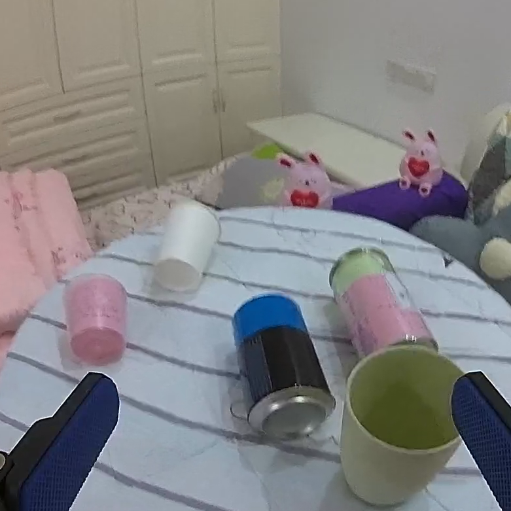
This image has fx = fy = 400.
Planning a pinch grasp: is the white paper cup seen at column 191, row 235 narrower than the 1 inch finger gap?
No
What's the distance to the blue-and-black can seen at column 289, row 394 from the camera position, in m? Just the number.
0.266
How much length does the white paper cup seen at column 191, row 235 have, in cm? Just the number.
10.4
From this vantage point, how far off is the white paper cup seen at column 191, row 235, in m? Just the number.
0.436
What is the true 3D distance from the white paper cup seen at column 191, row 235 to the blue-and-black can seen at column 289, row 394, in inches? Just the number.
9.2
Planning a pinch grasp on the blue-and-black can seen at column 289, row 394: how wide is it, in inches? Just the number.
2.3
